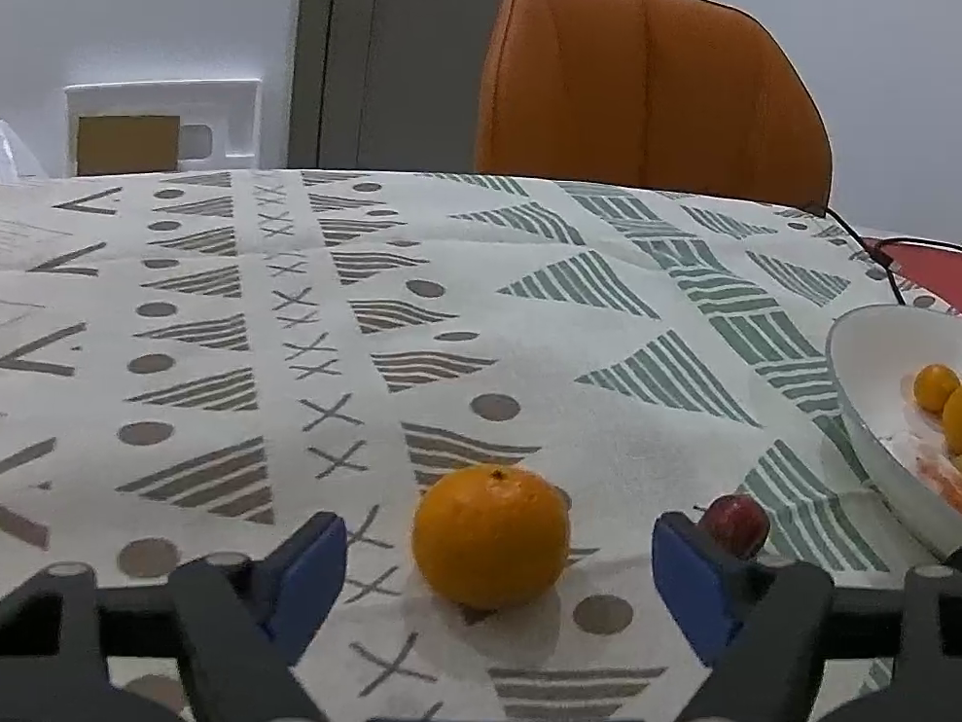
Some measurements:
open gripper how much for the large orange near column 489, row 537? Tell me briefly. 4.3 cm or so.
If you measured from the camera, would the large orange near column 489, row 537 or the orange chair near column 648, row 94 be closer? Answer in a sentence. It looks like the large orange is nearer.
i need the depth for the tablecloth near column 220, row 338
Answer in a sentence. It's about 27.4 cm away.
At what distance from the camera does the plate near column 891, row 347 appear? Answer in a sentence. I'd estimate 31.5 cm.
